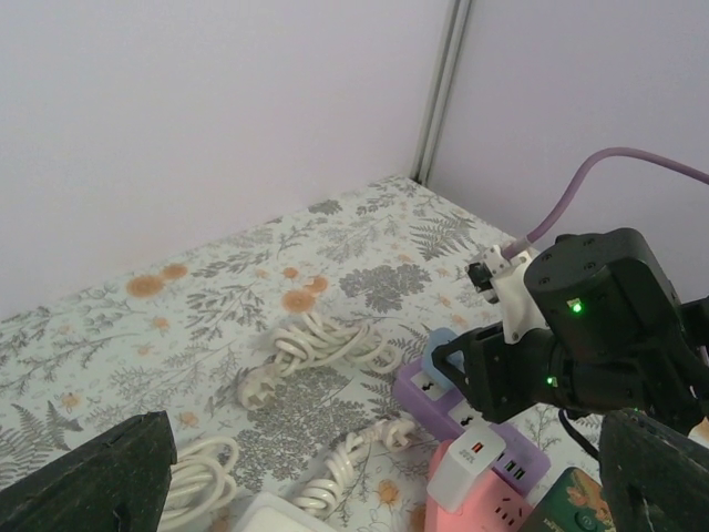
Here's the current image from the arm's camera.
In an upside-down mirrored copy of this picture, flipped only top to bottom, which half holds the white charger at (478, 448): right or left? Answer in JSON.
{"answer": "right"}
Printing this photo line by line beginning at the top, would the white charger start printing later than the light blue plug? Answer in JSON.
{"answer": "yes"}
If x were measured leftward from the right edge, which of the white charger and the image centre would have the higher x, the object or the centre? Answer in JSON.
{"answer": "the centre"}
